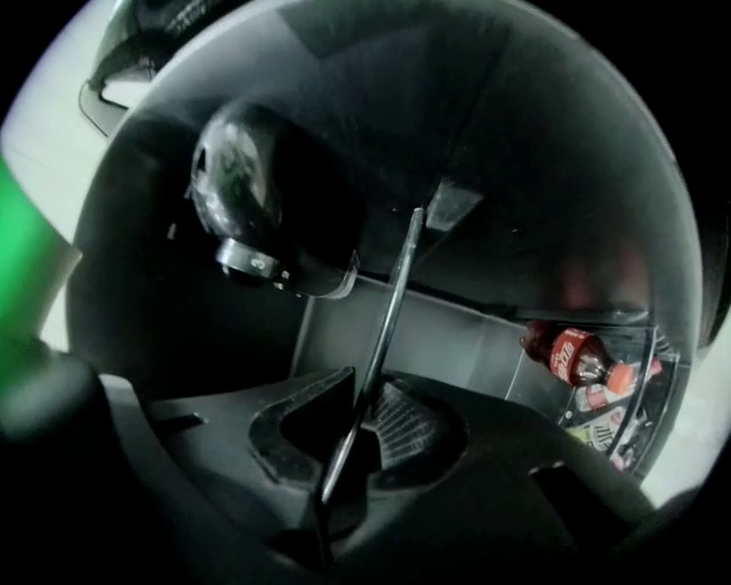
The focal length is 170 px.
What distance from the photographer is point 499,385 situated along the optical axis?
248 millimetres

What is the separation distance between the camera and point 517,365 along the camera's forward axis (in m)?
0.232

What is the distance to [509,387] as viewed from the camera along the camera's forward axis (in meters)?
0.231

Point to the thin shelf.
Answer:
[393,298]
